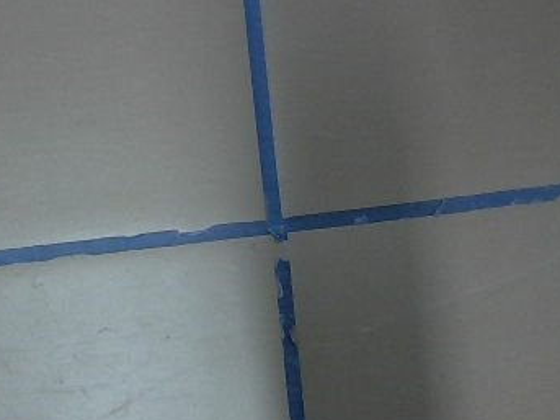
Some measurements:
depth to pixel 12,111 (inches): 18.4
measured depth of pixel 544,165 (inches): 19.9
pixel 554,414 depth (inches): 20.4
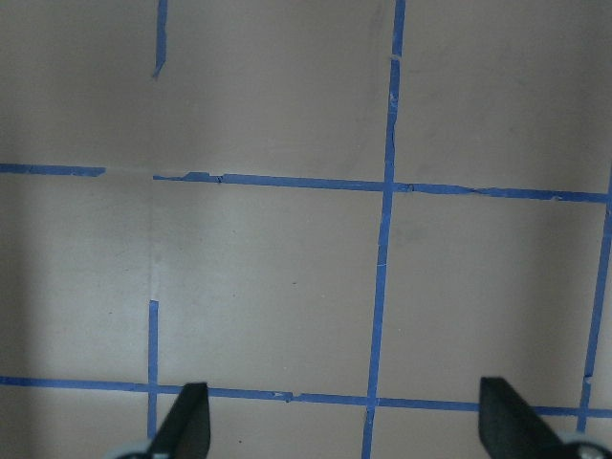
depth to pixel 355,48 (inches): 18.0
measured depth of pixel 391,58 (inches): 18.0
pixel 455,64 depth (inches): 18.0
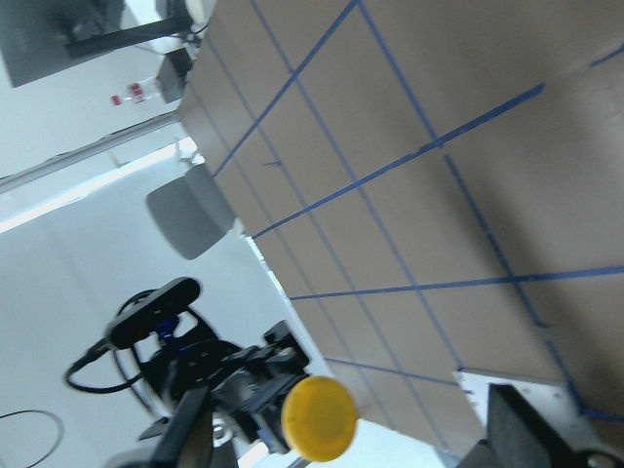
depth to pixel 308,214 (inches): 44.3
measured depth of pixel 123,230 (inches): 92.3
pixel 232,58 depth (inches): 40.8
